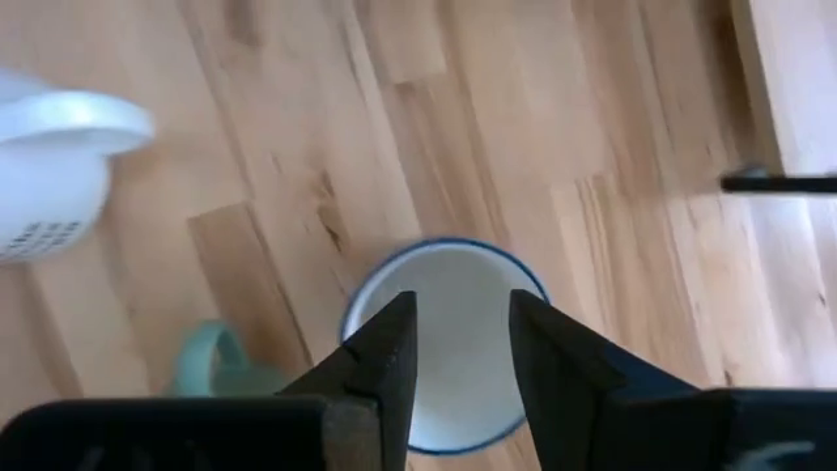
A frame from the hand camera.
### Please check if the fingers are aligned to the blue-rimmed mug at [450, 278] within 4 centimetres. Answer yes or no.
yes

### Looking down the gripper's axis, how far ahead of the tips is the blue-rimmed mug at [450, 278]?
Around 5 centimetres to go.

